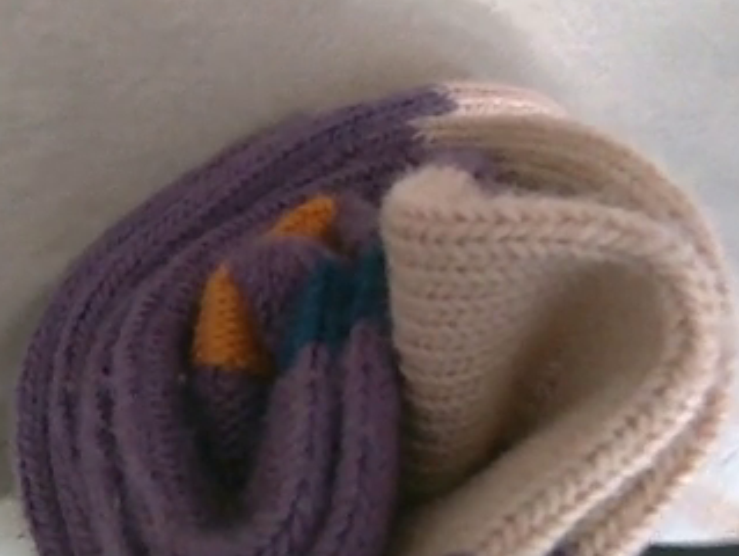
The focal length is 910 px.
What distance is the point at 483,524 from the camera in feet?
0.221

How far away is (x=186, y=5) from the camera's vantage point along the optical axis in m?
0.083

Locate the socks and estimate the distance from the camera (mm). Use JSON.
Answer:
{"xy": [323, 441], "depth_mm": 71}

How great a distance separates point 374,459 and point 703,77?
12.2 cm

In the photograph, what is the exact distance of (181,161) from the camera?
9.1 centimetres

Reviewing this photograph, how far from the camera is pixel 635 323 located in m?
0.072

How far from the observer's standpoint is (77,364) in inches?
3.11

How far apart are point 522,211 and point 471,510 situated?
0.074ft

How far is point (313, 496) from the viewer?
0.068m

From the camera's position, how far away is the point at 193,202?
88 millimetres

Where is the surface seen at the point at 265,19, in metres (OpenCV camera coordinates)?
(-0.011, -0.026, 0.090)

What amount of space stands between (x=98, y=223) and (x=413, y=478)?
3.9cm

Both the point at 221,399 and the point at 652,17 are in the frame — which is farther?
the point at 652,17

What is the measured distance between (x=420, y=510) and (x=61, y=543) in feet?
0.094

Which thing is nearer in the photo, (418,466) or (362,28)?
(418,466)

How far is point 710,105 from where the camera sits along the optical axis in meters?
0.174

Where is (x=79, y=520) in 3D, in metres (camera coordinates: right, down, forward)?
(-0.023, 0.019, 0.070)
